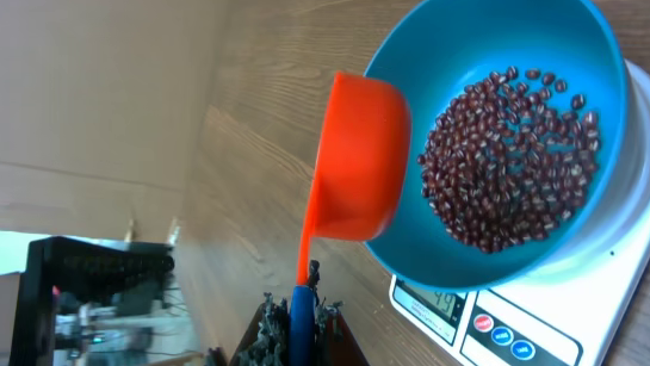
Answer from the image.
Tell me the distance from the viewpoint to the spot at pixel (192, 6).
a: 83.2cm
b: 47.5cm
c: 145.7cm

a: 83.2cm

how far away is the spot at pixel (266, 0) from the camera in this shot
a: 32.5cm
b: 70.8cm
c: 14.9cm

b: 70.8cm

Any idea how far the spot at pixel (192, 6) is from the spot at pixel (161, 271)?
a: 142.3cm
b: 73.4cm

b: 73.4cm

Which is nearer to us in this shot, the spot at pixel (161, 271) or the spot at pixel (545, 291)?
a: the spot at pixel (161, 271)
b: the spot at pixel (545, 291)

b: the spot at pixel (545, 291)

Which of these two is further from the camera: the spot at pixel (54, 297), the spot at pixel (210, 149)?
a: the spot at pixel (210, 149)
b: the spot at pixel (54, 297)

a: the spot at pixel (210, 149)

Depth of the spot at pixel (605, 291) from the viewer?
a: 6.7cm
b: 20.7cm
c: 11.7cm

b: 20.7cm

